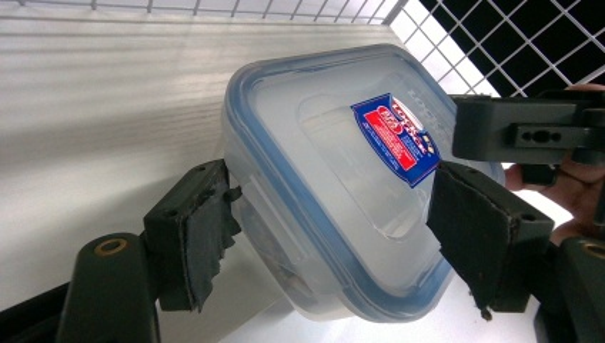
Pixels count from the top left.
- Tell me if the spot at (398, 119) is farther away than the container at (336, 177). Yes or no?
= yes
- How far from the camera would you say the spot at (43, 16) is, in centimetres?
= 13.3
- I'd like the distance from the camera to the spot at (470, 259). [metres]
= 0.072
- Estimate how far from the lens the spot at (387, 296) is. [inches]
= 2.9
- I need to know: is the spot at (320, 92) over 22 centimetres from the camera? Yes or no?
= no
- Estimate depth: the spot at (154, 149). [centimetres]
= 12.7
